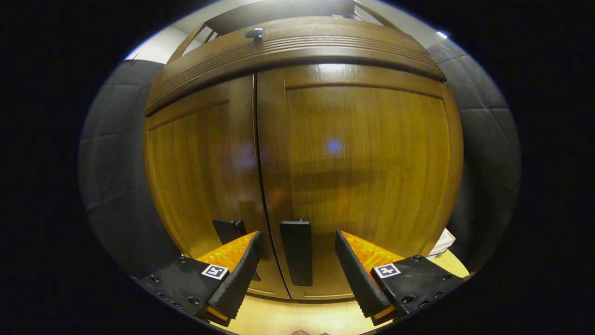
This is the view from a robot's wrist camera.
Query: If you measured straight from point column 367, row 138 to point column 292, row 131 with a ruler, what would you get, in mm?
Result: Roughly 78 millimetres.
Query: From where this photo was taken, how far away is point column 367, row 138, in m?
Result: Looks like 0.137 metres.
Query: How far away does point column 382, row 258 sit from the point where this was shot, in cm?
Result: It's roughly 7.9 centimetres from the lens.
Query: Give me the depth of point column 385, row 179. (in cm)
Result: Roughly 14.3 centimetres.
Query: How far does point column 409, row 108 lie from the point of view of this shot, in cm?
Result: Estimated at 11.9 centimetres.
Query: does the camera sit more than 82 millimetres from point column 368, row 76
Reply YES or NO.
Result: YES
